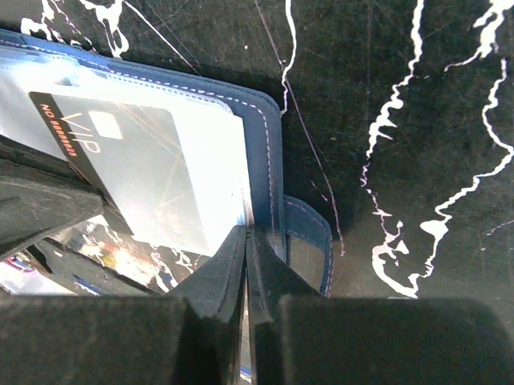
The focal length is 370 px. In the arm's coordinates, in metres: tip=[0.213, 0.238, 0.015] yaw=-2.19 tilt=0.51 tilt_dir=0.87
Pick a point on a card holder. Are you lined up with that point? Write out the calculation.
Card holder: pixel (281, 213)
Spot straight below the gripper: (251, 222)
Gap right in the picture ≈ 0.014 m
Gap up in the picture ≈ 0.021 m
Picture right, in the arm's axes = (cos(yaw), sin(yaw)) = (cos(-2.19), sin(-2.19)) = (-0.580, -0.814)
Picture up, in the arm's axes = (-sin(yaw), cos(yaw)) = (0.814, -0.580)
Move = gap right × picture right + gap up × picture up = 0.014 × (-0.580, -0.814) + 0.021 × (0.814, -0.580) = (0.009, -0.024) m
New position = tip + move = (0.213, 0.238) + (0.009, -0.024) = (0.222, 0.214) m
Distance to move = √(0.009² + (-0.024)²) = 0.026 m
Lined up (within 0.02 m)? 0.026 ≥ 0.02, so no
